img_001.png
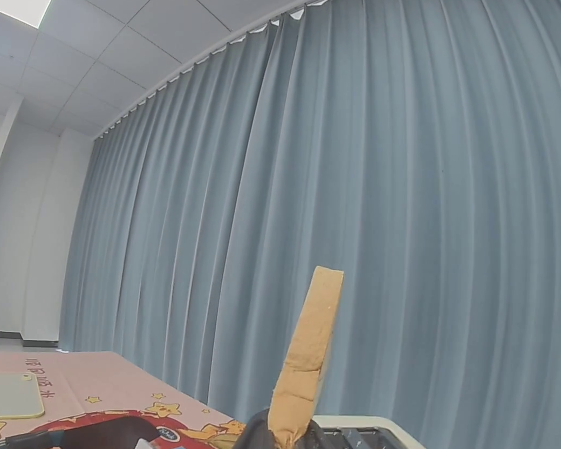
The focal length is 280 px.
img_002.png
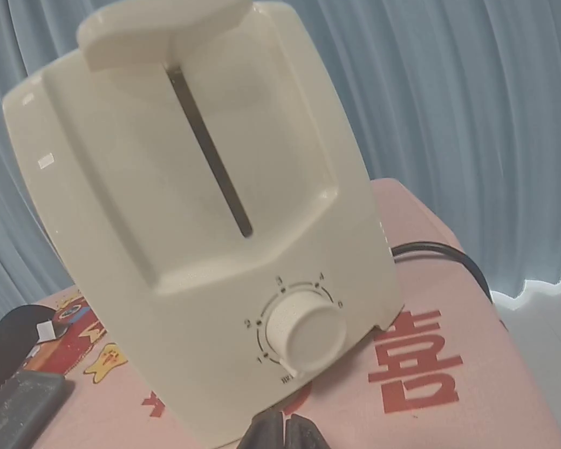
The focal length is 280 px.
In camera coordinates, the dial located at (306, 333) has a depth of 9.4 centimetres.
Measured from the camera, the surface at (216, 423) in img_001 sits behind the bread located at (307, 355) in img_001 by 40.8 centimetres.
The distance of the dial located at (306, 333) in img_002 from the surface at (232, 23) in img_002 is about 11.3 centimetres.
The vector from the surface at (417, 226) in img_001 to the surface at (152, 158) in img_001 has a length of 207.9 centimetres.
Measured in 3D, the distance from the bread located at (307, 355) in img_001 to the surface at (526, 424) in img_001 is 97.4 centimetres.
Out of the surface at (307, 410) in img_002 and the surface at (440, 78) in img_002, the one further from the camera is the surface at (440, 78) in img_002.
